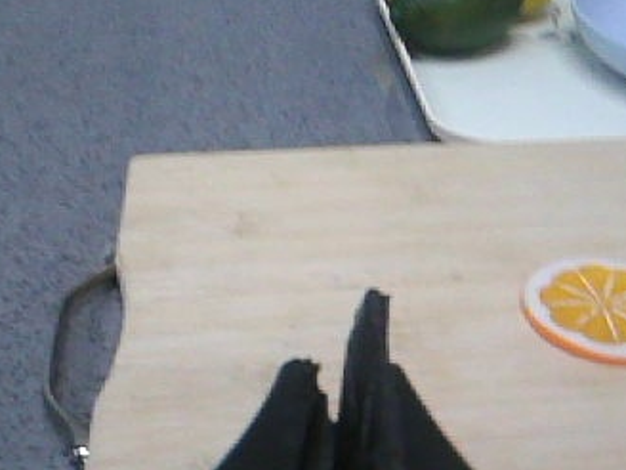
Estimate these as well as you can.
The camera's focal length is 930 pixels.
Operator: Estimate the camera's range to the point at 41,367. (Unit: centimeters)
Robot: Looks like 31.9 centimeters.
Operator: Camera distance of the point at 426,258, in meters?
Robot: Estimated at 0.350 meters.
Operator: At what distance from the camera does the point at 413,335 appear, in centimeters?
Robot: Somewhere near 31.2 centimeters.
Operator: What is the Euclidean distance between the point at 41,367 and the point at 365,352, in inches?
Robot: Best guess: 8.7 inches.
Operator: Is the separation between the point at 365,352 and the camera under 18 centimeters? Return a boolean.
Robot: true
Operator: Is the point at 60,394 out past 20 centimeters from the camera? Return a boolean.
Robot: true
